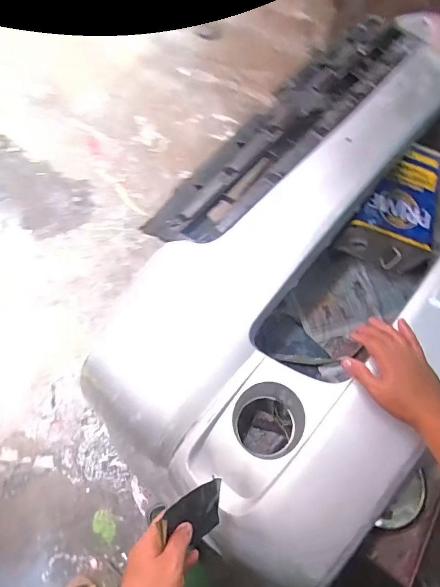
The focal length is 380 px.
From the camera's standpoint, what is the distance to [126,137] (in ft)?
5.916

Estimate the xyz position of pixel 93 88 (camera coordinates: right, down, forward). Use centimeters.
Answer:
(-69.9, -113.1, 211.7)

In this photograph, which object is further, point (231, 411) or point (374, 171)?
point (374, 171)

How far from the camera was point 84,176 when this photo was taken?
179.0cm

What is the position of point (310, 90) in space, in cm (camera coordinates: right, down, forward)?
(21.5, -47.9, 90.5)

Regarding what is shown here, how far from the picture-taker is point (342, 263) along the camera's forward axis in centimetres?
82.5

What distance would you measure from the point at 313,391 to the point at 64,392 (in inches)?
43.24

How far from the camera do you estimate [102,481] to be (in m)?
1.307

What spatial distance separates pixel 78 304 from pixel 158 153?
2.723 feet

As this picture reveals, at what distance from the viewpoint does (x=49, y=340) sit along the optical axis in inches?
57.88

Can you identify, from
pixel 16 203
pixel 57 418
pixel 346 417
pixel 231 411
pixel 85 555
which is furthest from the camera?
pixel 16 203

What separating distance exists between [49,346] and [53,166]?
870 mm

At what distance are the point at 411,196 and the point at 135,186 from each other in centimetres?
130.3

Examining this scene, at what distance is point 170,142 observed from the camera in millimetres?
2078

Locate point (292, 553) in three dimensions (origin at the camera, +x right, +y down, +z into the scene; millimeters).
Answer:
(102, 364, 537)

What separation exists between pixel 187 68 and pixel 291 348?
1879 millimetres

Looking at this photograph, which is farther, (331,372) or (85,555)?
(85,555)

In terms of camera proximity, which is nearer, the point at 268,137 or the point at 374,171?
the point at 374,171

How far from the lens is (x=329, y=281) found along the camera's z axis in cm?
81.4

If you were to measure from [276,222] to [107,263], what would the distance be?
3.589ft

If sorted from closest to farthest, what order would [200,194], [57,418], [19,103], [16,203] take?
[200,194] → [57,418] → [16,203] → [19,103]

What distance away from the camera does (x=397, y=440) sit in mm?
544

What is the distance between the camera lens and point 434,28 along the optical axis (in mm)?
1005
